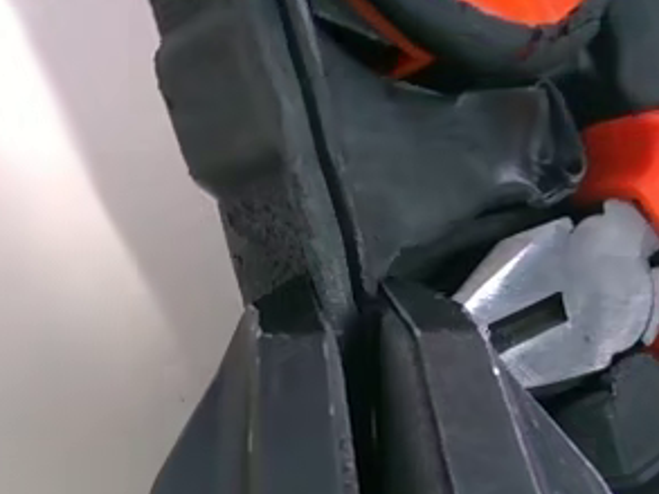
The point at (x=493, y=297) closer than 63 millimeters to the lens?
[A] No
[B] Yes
[A] No
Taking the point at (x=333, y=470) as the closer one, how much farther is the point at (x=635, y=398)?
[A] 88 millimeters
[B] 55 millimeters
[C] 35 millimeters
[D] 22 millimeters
[B] 55 millimeters
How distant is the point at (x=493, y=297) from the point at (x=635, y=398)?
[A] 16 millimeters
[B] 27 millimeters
[B] 27 millimeters
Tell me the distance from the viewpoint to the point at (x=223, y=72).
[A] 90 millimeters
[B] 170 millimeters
[A] 90 millimeters
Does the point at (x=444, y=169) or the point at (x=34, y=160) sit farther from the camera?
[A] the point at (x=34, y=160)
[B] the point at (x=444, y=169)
[A] the point at (x=34, y=160)
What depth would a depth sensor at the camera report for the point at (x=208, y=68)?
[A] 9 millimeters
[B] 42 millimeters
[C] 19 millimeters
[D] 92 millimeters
[D] 92 millimeters
